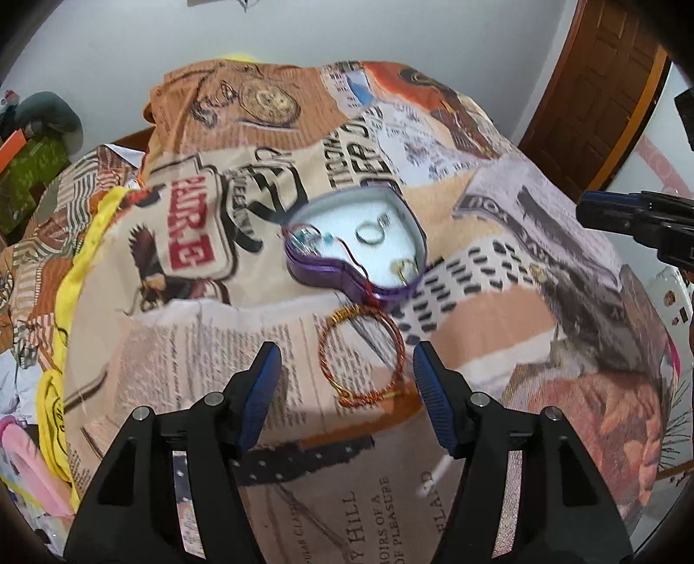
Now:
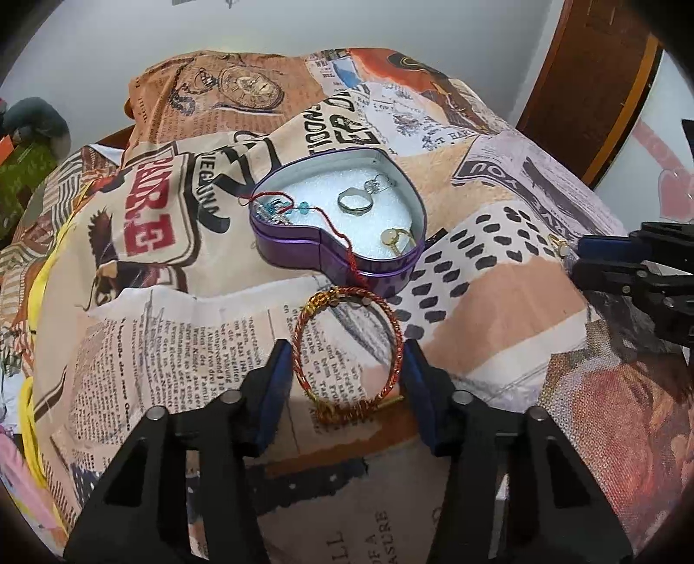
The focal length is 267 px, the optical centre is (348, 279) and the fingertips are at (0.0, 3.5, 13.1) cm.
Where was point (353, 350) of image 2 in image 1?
[366, 352]
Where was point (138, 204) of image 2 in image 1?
[179, 224]
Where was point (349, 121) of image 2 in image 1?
[364, 149]
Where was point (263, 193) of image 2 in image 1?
[296, 225]
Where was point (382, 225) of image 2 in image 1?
[391, 255]
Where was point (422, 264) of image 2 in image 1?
[421, 286]
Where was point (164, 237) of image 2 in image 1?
[205, 255]
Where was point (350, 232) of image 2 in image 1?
[366, 261]
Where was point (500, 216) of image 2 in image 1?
[488, 250]
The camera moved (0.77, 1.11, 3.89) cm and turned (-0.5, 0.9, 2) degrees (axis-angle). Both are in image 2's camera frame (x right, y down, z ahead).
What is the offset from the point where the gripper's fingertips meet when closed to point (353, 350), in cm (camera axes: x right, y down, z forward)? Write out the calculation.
Same point in image 1: (366, 352)
Lens distortion: small
With the camera's turn undone = (366, 352) rotated by (0.5, -0.9, -2) degrees = (364, 349)
Shift in x = 364 - 353 = 11 px
Pixels from centre = 364 - 348 = 16 px
Depth = (focal length · move right - pixels from centre · move ahead) / shift = (267 · 0.77 - 16 · 3.89) / 11 = (205.59 - 62.24) / 11 = 143.35 / 11 = 13.0 cm
Right of the camera = (x - centre x) · depth / focal length = (353 - 348) · 13.0 / 267 = 0.2 cm
Down from the camera = (y - centre y) · depth / focal length = (350 - 279) · 13.0 / 267 = 3.5 cm
From the fingertips = (right, down, depth) - fingertips = (0.2, 3.5, 13.0) - (0.0, 3.5, 13.1) = (0.2, 0.0, -0.1) cm
Would closing now pinch that exact spot? yes
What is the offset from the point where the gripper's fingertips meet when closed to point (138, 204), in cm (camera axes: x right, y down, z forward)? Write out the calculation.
Same point in image 1: (179, 224)
Lens distortion: too large to triangulate
Estimated depth ≈ 13.9 cm
Right of the camera ≈ -14.8 cm
Down from the camera ≈ -5.3 cm
From the fingertips = (right, down, depth) - fingertips = (-14.8, -5.3, 13.9) - (0.0, 3.5, 13.1) = (-14.8, -8.8, 0.8) cm
Would closing now pinch that exact spot? no
